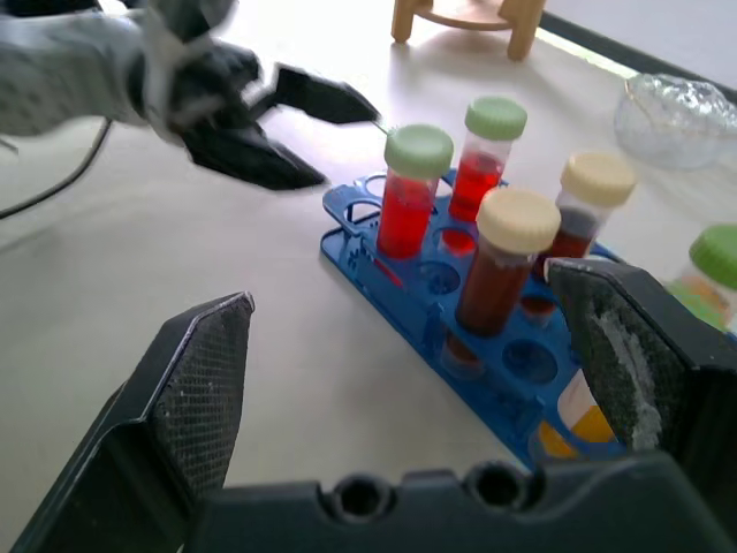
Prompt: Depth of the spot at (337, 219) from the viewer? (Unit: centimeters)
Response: 29.3 centimeters.

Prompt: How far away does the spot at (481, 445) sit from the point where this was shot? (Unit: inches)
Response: 9.5 inches.

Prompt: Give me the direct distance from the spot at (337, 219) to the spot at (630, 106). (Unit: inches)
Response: 15.3 inches.

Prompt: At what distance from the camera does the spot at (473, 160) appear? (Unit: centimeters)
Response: 26.6 centimeters.

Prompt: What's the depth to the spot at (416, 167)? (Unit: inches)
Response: 8.9 inches.

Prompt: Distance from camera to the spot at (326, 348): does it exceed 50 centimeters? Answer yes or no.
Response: No.

